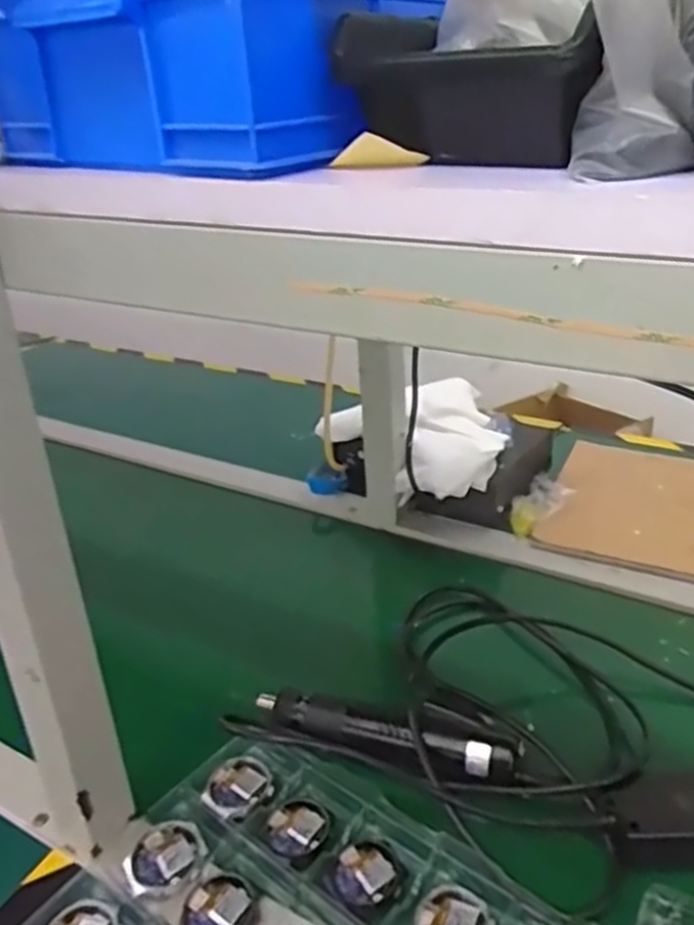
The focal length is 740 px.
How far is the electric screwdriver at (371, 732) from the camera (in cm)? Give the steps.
Edge pixels: (256, 705), (516, 766)
True size across the line of sight ≈ 20.9 cm
Apparent size = √((516 − 256)² + (766 − 705)²) = 267 px
Depth = focal length × true size ÷ apparent size = 740 × 20.9 ÷ 267 = 57.9 cm
